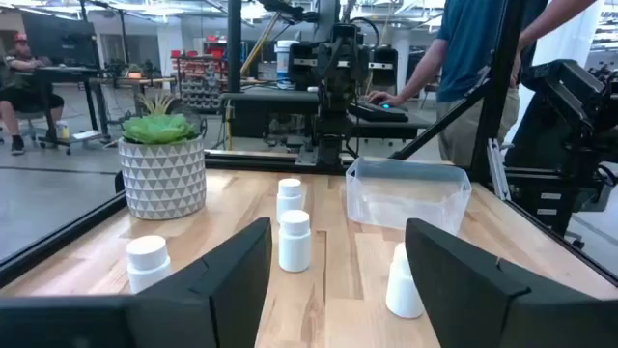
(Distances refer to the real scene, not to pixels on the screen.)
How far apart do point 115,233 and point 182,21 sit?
4574 millimetres

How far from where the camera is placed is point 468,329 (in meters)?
0.07

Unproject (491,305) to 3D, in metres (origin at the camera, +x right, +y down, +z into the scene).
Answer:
(0.037, 0.026, 0.063)

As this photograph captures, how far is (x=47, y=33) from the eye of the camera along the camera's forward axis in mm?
3255

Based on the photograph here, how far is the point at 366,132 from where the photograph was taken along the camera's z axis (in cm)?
130.5

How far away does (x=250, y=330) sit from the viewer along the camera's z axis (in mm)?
82

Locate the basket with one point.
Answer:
(406, 194)

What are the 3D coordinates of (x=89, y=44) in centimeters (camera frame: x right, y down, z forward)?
(-250.9, -148.9, 348.6)

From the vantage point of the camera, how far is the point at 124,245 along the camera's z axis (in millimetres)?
460

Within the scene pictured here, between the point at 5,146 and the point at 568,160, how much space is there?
5.19 metres

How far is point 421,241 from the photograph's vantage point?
93 millimetres

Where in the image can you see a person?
(483, 48)

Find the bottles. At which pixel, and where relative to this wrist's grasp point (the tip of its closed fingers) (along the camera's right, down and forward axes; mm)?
[294, 240], offset (-31, 60, 286)

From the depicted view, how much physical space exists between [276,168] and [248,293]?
2.427ft

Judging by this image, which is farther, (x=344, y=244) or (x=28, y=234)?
(x=28, y=234)

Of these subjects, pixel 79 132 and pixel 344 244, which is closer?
pixel 344 244

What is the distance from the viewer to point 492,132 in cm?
75.3

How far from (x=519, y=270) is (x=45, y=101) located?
451.4 cm

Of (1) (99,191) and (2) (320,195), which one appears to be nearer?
(2) (320,195)

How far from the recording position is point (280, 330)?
0.33m
